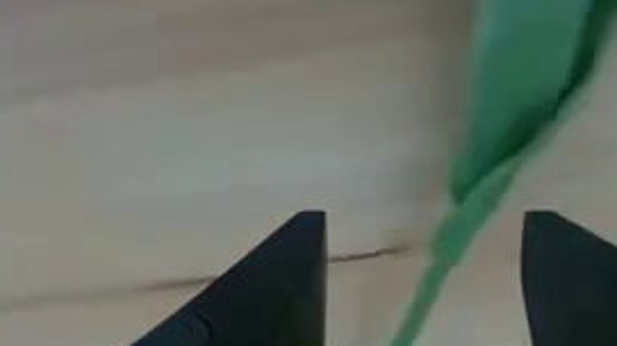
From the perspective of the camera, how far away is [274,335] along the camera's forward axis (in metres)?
0.07

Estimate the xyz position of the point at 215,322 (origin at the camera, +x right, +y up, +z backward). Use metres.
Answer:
(-0.008, -0.014, -0.071)

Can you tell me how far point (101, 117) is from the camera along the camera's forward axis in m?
0.15

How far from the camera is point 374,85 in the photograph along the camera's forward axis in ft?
0.48

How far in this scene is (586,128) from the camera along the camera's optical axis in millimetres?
152

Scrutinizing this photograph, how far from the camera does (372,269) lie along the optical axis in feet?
0.57

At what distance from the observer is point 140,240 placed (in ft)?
0.56

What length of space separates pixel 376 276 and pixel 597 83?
0.221 feet

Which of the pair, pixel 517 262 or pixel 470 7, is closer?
pixel 470 7

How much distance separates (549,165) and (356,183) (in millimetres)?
42

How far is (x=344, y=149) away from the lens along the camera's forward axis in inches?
6.14

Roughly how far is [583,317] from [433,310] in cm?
10.2

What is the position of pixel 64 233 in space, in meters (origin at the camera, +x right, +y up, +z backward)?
(-0.053, -0.013, -0.169)

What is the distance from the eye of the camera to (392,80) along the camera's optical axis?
0.15m

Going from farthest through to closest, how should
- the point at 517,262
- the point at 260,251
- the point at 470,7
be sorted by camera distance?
the point at 517,262 > the point at 470,7 > the point at 260,251

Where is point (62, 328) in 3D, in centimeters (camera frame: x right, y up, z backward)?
(-5.8, -3.7, -18.5)

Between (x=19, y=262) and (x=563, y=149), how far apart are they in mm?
123

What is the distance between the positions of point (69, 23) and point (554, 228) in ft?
0.31

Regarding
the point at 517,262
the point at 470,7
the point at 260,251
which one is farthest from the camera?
the point at 517,262

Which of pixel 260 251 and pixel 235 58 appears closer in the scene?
pixel 260 251

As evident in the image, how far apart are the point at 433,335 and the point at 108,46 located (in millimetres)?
105

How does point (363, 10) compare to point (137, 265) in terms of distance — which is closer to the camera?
point (363, 10)

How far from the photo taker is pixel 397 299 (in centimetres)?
18.0
